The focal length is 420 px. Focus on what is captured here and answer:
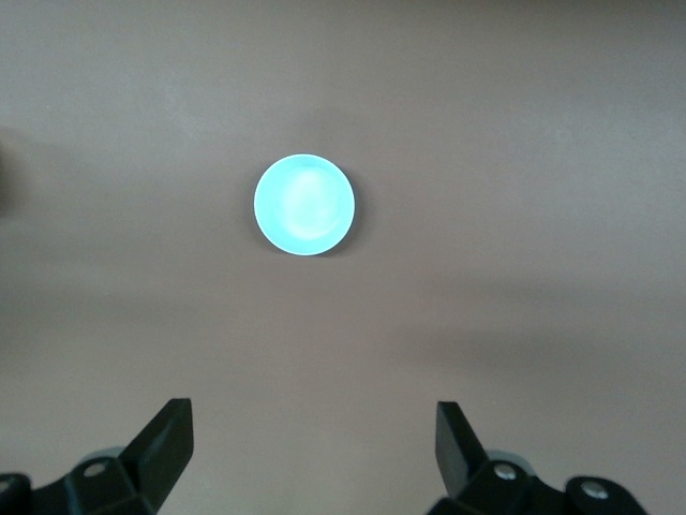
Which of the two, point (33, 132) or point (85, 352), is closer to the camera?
point (33, 132)

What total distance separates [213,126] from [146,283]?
23.3 cm

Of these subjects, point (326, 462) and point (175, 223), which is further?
point (326, 462)

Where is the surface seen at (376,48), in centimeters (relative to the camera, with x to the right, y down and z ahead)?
(3.7, -25.3, 49.7)

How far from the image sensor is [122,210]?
549 mm

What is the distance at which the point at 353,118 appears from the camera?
51.4cm

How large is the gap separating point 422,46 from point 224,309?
42.1cm

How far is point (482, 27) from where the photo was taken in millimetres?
488

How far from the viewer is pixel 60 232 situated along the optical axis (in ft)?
1.834

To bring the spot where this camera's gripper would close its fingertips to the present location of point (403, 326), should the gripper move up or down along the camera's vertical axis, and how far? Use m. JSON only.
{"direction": "down", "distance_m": 0.031}

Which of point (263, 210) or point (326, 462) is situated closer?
point (263, 210)

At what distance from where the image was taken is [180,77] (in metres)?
0.514

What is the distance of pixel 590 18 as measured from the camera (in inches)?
18.93

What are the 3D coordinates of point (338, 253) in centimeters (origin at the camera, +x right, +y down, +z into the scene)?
(-1.0, -0.7, 54.7)

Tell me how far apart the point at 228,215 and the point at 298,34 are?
238 millimetres

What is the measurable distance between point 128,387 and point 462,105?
1.967 ft

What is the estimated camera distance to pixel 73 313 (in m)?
0.580

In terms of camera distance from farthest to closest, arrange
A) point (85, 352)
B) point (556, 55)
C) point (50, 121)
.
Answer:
point (85, 352) > point (50, 121) > point (556, 55)

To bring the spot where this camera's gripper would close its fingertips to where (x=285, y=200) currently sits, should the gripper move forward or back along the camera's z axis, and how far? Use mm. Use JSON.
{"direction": "forward", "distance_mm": 363}

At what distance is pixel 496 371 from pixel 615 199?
0.885 feet

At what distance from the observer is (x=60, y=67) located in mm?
519

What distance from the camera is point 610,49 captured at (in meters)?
0.486

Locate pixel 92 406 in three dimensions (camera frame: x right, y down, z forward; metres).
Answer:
(-0.373, 0.217, 0.606)

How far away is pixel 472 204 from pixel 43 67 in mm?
570

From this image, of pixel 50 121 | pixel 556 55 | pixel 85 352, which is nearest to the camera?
pixel 556 55

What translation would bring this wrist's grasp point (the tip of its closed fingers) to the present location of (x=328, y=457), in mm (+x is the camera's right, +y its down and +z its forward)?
(-14, 230, 440)

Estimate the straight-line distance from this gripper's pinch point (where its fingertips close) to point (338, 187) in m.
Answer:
0.383
